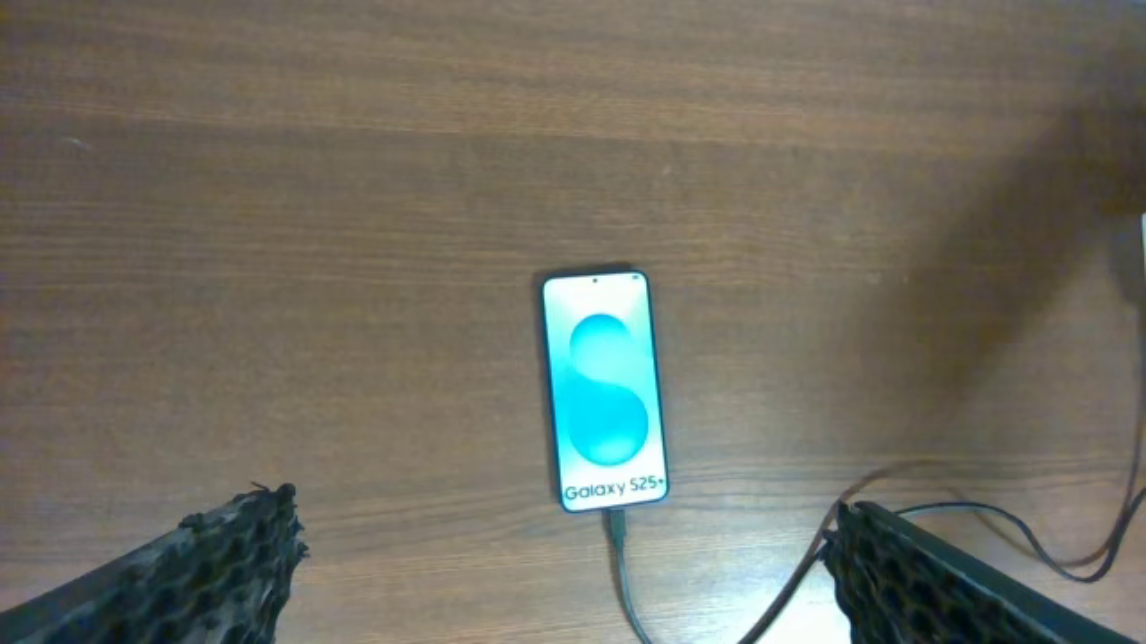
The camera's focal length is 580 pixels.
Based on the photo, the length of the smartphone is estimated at 6.2 in.
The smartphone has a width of 2.9 in.
